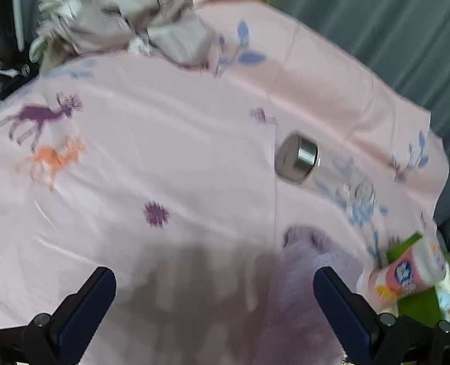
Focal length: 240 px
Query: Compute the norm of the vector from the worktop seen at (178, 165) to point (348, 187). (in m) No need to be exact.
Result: approx. 0.31 m
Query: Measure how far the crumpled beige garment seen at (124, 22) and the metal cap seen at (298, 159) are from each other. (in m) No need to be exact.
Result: approx. 0.40 m
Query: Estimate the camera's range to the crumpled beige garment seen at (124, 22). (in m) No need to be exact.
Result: approx. 0.34 m
